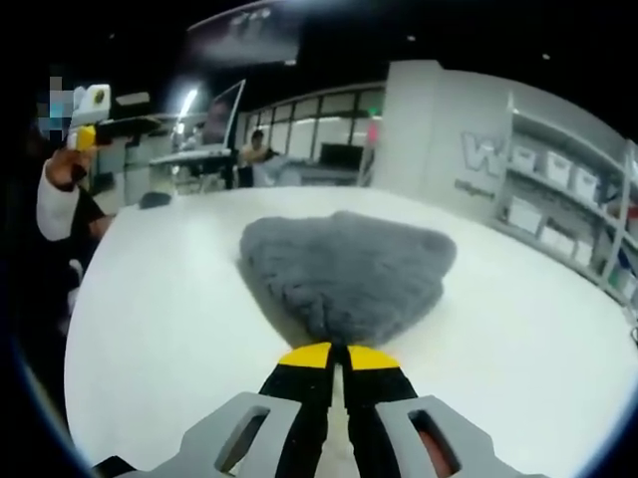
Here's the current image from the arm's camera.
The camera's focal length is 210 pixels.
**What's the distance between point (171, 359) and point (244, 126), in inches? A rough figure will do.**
Roughly 271 in in a straight line.

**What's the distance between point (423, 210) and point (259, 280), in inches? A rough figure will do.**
Roughly 30 in in a straight line.

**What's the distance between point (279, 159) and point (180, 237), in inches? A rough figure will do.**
Roughly 92 in in a straight line.

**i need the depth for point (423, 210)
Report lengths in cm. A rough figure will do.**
Somewhere near 80 cm.

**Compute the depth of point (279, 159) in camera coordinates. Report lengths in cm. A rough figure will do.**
Maybe 232 cm.

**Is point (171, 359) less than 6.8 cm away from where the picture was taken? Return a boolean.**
False

